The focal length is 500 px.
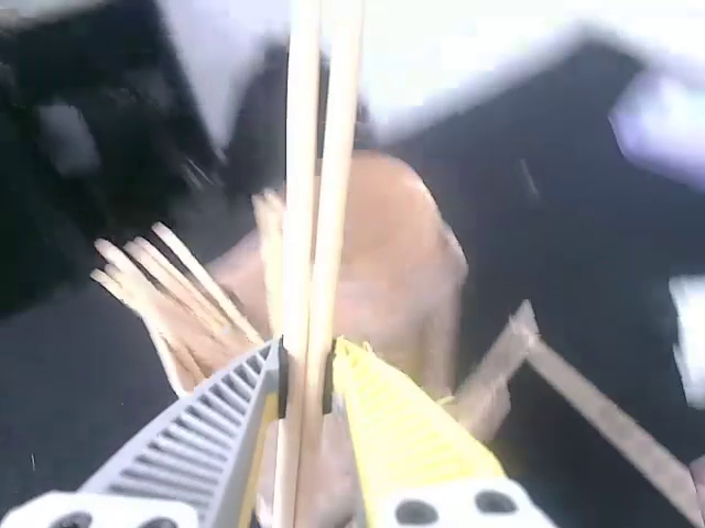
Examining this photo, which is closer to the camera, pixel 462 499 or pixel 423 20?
pixel 462 499

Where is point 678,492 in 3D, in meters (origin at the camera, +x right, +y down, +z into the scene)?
(0.208, 0.145, 0.306)

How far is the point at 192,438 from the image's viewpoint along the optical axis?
0.284 ft

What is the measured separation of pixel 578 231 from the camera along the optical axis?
468 mm

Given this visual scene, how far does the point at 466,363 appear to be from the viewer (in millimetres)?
390

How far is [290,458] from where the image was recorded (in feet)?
0.453

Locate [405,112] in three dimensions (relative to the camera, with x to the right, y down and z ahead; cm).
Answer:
(8.7, -18.9, 65.6)

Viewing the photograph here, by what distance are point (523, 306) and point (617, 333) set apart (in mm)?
71

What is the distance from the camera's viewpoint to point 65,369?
1.438 feet

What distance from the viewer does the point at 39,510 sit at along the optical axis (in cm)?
6.7

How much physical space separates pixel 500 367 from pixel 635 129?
34.8 cm

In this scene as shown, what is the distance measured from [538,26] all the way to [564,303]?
1.696ft

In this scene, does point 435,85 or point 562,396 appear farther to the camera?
point 435,85

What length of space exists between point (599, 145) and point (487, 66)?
227 mm

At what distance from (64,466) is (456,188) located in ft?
1.417

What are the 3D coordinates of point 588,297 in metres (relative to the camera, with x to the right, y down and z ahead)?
(0.206, 0.033, 0.416)

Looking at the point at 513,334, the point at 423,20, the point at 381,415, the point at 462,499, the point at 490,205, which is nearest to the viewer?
the point at 462,499

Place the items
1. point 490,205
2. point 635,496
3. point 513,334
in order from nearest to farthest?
point 635,496, point 513,334, point 490,205

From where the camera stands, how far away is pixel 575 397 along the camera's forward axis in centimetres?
35.9

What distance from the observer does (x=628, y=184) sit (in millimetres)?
499

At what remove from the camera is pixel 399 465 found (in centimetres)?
8.3

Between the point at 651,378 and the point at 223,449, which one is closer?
the point at 223,449

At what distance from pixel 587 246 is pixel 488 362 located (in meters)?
0.157
